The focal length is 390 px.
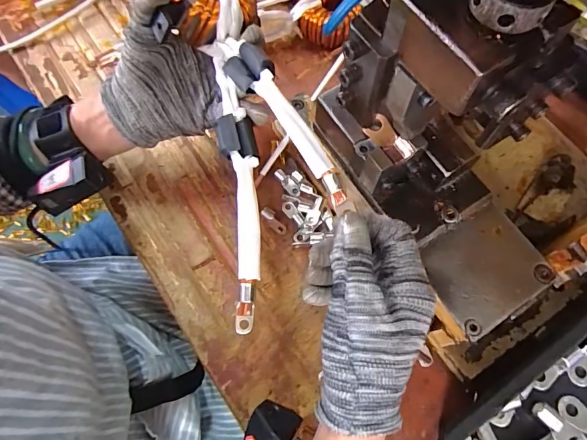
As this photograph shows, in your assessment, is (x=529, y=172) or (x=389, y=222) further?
(x=529, y=172)

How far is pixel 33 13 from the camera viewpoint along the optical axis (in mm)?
486

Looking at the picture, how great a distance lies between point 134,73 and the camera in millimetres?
309

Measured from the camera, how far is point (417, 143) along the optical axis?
272 mm

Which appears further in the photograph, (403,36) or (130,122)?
(130,122)

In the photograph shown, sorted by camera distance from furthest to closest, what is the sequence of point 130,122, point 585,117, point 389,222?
point 585,117 → point 130,122 → point 389,222

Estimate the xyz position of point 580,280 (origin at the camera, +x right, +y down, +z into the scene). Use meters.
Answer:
(0.260, 0.055, 0.355)

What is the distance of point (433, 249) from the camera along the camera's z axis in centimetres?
29.6

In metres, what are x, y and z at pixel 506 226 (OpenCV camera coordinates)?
(0.164, 0.005, 0.303)

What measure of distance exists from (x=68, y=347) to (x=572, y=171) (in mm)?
455

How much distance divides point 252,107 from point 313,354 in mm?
219

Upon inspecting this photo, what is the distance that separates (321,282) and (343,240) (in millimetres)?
48

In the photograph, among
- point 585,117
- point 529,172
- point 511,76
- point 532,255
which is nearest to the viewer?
point 511,76

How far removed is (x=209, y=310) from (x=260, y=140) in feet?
0.626

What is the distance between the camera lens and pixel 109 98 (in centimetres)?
32.9

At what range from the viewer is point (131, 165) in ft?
1.379

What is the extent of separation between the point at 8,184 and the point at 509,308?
429 mm

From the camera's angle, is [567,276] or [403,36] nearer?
[403,36]

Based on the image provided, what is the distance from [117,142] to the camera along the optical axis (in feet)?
1.150

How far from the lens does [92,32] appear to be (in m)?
0.485

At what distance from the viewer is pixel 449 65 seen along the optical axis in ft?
0.532

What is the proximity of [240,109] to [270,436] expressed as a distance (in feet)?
0.764

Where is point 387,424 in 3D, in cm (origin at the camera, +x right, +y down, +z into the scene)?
(5.0, 10.8, 20.8)
